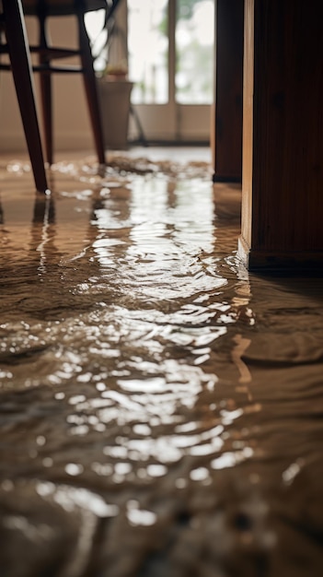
the white planter @ (115, 111) vs the chair leg @ (90, 88) depth delta	1.38 m
the spot at (298, 188) vs the spot at (204, 453) depth delta	0.38 m
the spot at (321, 178) vs the spot at (242, 426) depth delta	0.35 m
